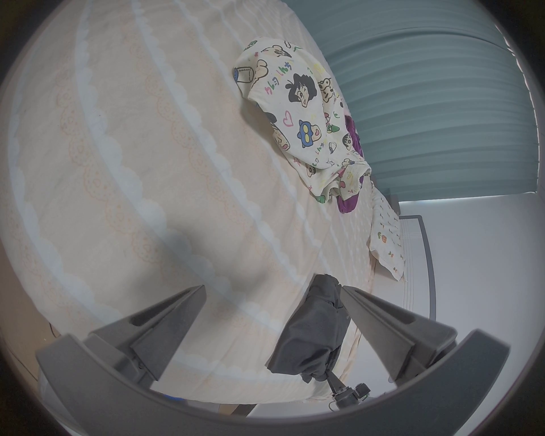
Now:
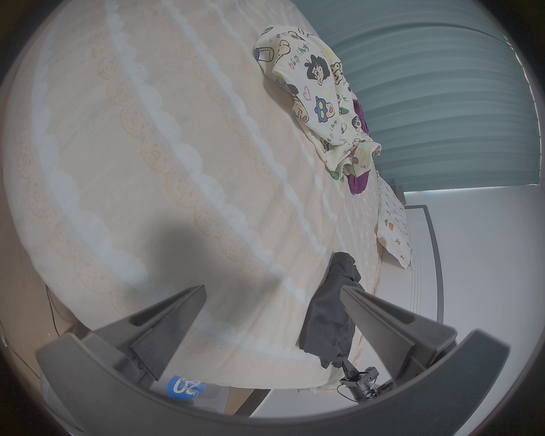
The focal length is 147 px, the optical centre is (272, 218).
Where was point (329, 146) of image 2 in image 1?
[316, 169]
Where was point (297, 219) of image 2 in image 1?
[272, 255]
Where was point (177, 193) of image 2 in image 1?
[144, 251]
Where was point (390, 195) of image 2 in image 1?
[385, 206]
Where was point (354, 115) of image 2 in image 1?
[345, 132]
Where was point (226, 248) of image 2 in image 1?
hidden
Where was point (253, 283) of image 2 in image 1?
[223, 322]
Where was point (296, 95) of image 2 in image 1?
[274, 124]
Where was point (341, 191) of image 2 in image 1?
[328, 213]
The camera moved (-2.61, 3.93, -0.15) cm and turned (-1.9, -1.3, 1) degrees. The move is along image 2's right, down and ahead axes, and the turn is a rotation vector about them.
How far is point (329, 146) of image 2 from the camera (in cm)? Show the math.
Same point in image 1: (316, 169)
Lens distortion: too large to triangulate
Depth ≈ 26.5 cm
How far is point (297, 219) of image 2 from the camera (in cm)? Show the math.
Same point in image 1: (272, 255)
Lens distortion: small
With the camera's turn undone = (272, 255) rotated by (1.9, 1.3, -1) degrees = (276, 250)
Parallax in y = 250 - 219 = 31 px
Pixels from centre = 250 - 218 = 32 px
Depth = (focal length · move down - pixels from centre · move ahead) / parallax = (147 · 3.93 - 32 · (-0.15)) / 31 = (577.71 - (-4.8)) / 31 = 582.51 / 31 = 18.8 cm
